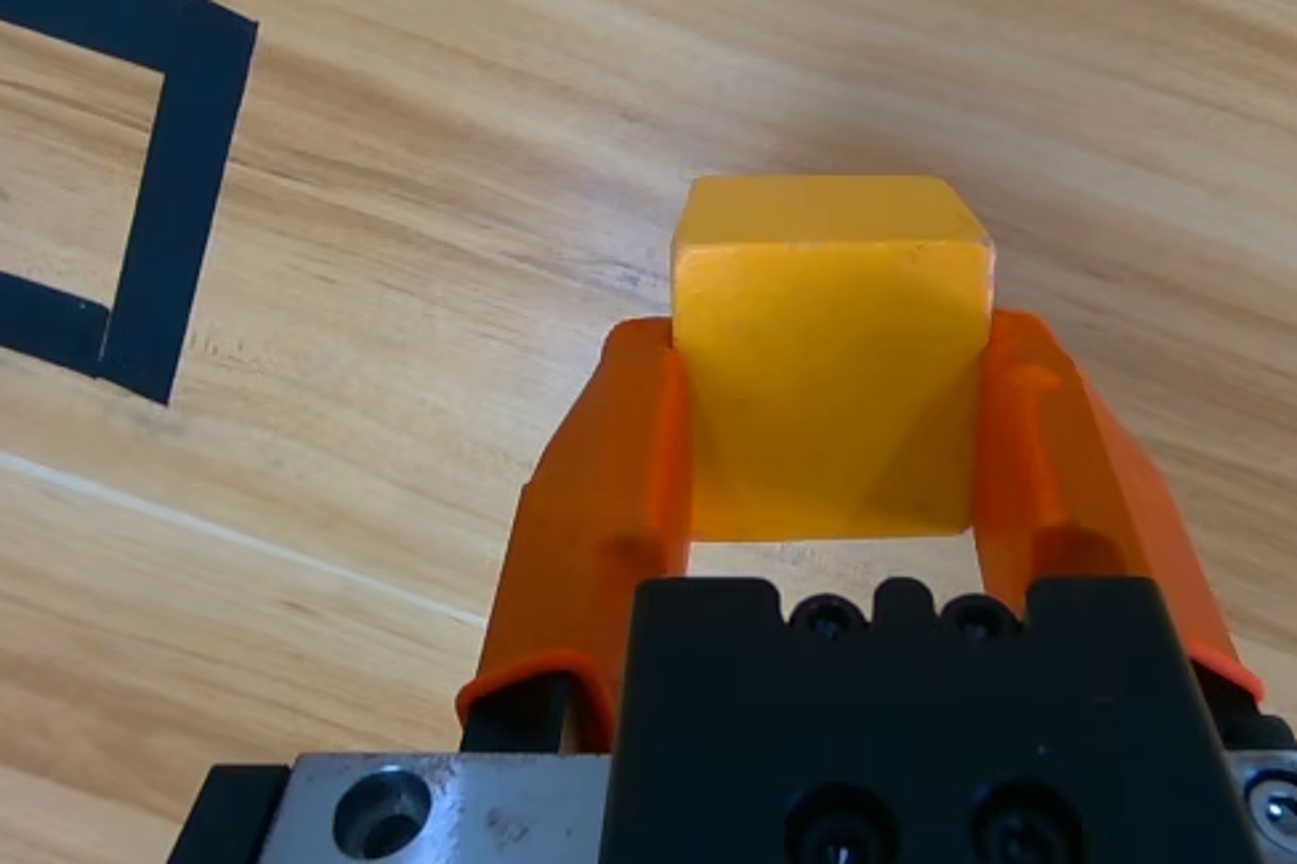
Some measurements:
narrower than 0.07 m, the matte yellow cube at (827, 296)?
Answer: Yep
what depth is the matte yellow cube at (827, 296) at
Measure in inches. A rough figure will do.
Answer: Maybe 5 in.
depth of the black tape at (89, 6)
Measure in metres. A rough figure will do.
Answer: About 0.25 m from the camera.
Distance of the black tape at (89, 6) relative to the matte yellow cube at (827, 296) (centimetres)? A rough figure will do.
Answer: Close to 22 cm.
